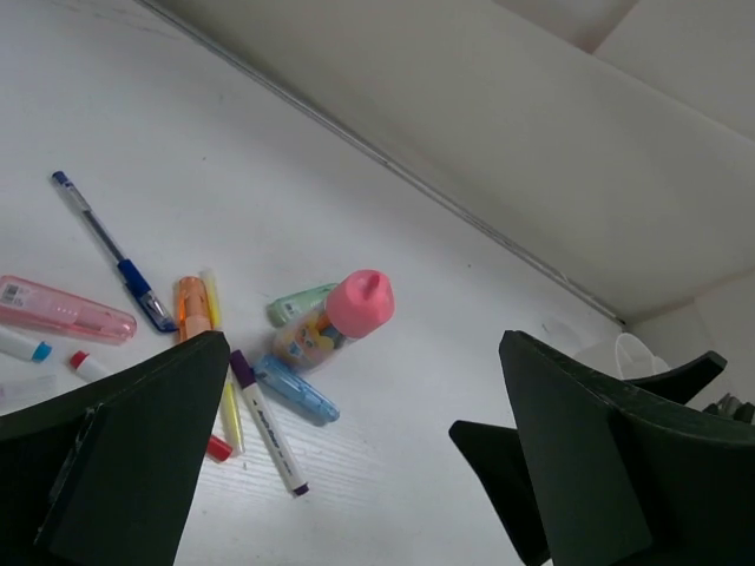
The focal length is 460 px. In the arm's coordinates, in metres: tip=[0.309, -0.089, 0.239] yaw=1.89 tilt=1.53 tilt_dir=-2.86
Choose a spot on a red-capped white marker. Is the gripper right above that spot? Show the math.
Red-capped white marker: at (87, 368)
Where the gripper would land: (157, 482)
Gap right in the picture ≈ -0.061 m
Gap up in the picture ≈ 0.059 m
Picture right, in the arm's axes = (cos(yaw), sin(yaw)) = (cos(1.89), sin(1.89)) = (-0.314, 0.949)
Picture up, in the arm's axes = (-sin(yaw), cos(yaw)) = (-0.949, -0.314)
Move = gap right × picture right + gap up × picture up = -0.061 × (-0.314, 0.949) + 0.059 × (-0.949, -0.314) = (-0.037, -0.076) m
Target = tip + move = (0.309, -0.089) + (-0.037, -0.076) = (0.272, -0.165) m
Length of the move = √((-0.037)² + (-0.076)²) = 0.085 m
Lined up (within 0.02 m)? 0.085 ≥ 0.02, so no
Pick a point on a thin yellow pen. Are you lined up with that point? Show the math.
Thin yellow pen: at (229, 407)
Where the gripper would land: (157, 482)
Gap right in the picture ≈ 0.035 m
Gap up in the picture ≈ 0.057 m
Picture right, in the arm's axes = (cos(yaw), sin(yaw)) = (cos(1.89), sin(1.89)) = (-0.314, 0.949)
Picture up, in the arm's axes = (-sin(yaw), cos(yaw)) = (-0.949, -0.314)
Move = gap right × picture right + gap up × picture up = 0.035 × (-0.314, 0.949) + 0.057 × (-0.949, -0.314) = (-0.065, 0.015) m
Target = tip + move = (0.309, -0.089) + (-0.065, 0.015) = (0.244, -0.074) m
Length of the move = √((-0.065)² + 0.015²) = 0.067 m
Lined up (within 0.02 m)? 0.067 ≥ 0.02, so no
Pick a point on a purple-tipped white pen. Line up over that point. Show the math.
Purple-tipped white pen: at (278, 448)
Where the gripper would land: (157, 482)
Gap right in the picture ≈ 0.080 m
Gap up in the picture ≈ 0.036 m
Picture right, in the arm's axes = (cos(yaw), sin(yaw)) = (cos(1.89), sin(1.89)) = (-0.314, 0.949)
Picture up, in the arm's axes = (-sin(yaw), cos(yaw)) = (-0.949, -0.314)
Move = gap right × picture right + gap up × picture up = 0.080 × (-0.314, 0.949) + 0.036 × (-0.949, -0.314) = (-0.059, 0.065) m
Target = tip + move = (0.309, -0.089) + (-0.059, 0.065) = (0.250, -0.024) m
Length of the move = √((-0.059)² + 0.065²) = 0.088 m
Lined up to begin with (within 0.02 m)? 0.088 ≥ 0.02, so no
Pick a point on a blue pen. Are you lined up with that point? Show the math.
Blue pen: at (137, 285)
Where the gripper would land: (157, 482)
Gap right in the picture ≈ -0.052 m
Gap up in the picture ≈ 0.129 m
Picture right, in the arm's axes = (cos(yaw), sin(yaw)) = (cos(1.89), sin(1.89)) = (-0.314, 0.949)
Picture up, in the arm's axes = (-sin(yaw), cos(yaw)) = (-0.949, -0.314)
Move = gap right × picture right + gap up × picture up = -0.052 × (-0.314, 0.949) + 0.129 × (-0.949, -0.314) = (-0.106, -0.090) m
Target = tip + move = (0.309, -0.089) + (-0.106, -0.090) = (0.203, -0.179) m
Length of the move = √((-0.106)² + (-0.090)²) = 0.139 m
Lined up (within 0.02 m)? 0.139 ≥ 0.02, so no
